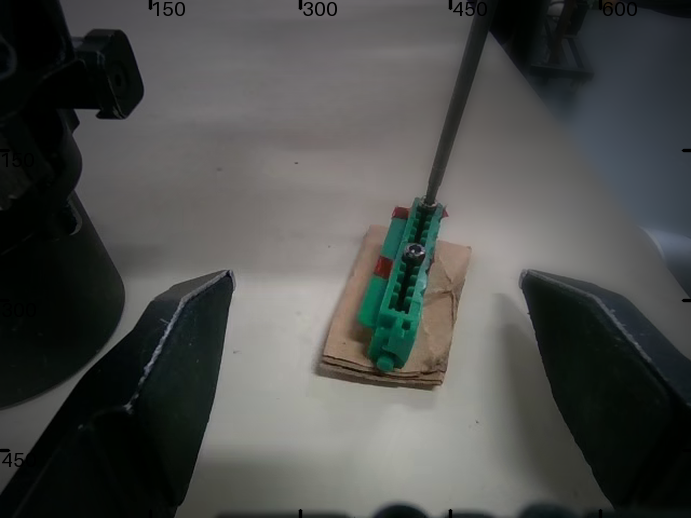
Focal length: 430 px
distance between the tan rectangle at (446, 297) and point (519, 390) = 3cm
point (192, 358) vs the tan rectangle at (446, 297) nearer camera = point (192, 358)
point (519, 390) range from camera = 10cm
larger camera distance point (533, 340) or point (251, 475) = point (533, 340)
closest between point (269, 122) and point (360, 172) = point (360, 172)
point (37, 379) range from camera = 9cm
